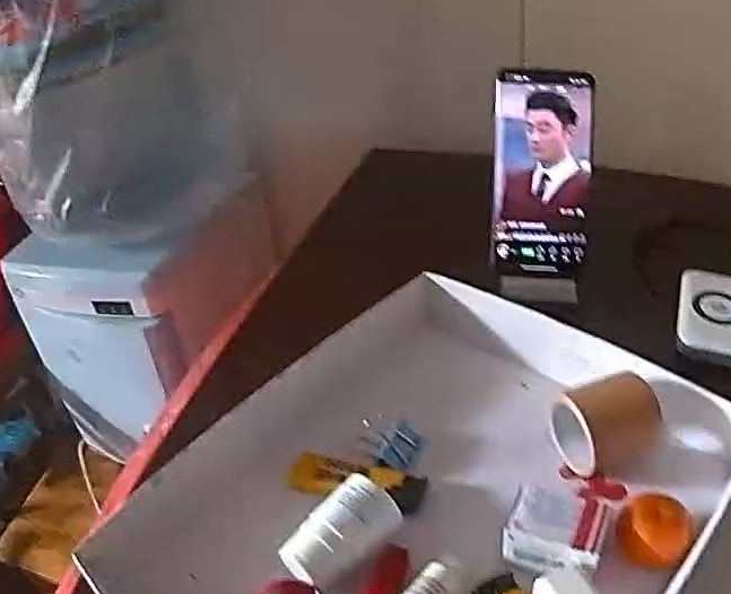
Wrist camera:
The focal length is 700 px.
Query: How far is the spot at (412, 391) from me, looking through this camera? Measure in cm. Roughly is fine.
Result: 45 cm.
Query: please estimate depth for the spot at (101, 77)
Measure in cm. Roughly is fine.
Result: 64 cm.
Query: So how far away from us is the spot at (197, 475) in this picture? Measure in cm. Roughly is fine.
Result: 38 cm.
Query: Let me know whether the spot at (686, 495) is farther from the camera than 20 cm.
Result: Yes.
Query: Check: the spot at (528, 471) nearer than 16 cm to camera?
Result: No.
